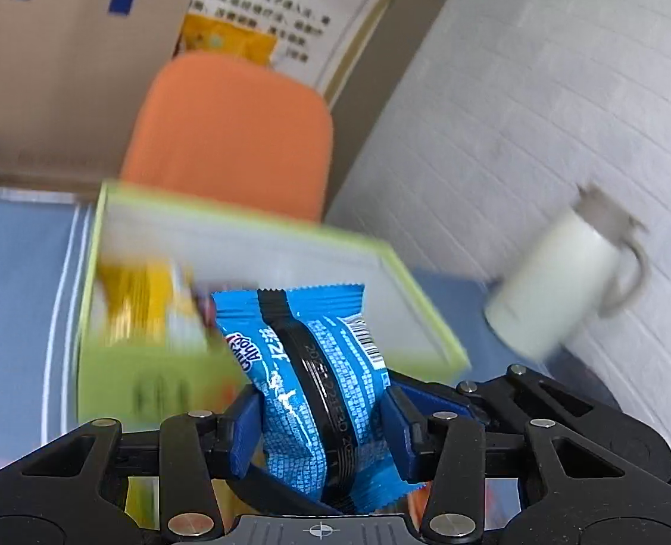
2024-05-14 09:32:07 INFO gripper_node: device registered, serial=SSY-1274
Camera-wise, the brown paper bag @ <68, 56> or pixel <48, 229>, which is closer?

pixel <48, 229>

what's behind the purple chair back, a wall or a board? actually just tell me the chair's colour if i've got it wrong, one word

orange

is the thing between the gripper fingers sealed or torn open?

sealed

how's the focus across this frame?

The gripper and the item it holds are fairly sharp, while the background is blurry.

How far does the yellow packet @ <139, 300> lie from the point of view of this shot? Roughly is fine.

31 centimeters

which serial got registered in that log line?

SSY-1274

